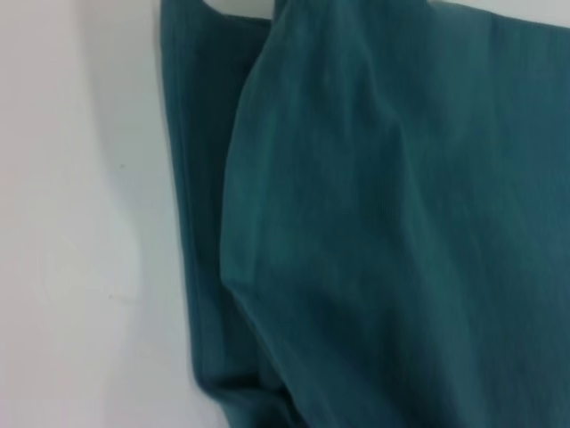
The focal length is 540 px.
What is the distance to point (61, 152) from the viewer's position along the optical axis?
7.54 inches

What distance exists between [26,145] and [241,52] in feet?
0.306

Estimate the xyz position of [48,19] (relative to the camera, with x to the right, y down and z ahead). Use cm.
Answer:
(-8.5, -7.3, 20.2)

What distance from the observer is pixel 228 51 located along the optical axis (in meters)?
0.225

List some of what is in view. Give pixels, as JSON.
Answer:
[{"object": "blue shirt", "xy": [383, 224]}]

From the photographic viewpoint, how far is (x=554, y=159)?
300 millimetres

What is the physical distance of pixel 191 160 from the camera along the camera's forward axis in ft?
0.669

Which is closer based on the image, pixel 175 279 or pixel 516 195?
pixel 175 279

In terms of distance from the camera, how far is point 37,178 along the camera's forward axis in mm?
186

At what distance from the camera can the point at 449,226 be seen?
22.7cm

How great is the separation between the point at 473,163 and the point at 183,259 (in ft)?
0.445

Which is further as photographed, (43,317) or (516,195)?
(516,195)

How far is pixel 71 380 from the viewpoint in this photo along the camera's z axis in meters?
0.174

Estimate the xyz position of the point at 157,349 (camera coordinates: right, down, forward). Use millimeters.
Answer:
(-42, 45, 188)

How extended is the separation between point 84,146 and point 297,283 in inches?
3.55

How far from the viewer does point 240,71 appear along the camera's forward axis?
225 millimetres

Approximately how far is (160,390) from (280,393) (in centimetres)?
4.1

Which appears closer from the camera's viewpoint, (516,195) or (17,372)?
(17,372)
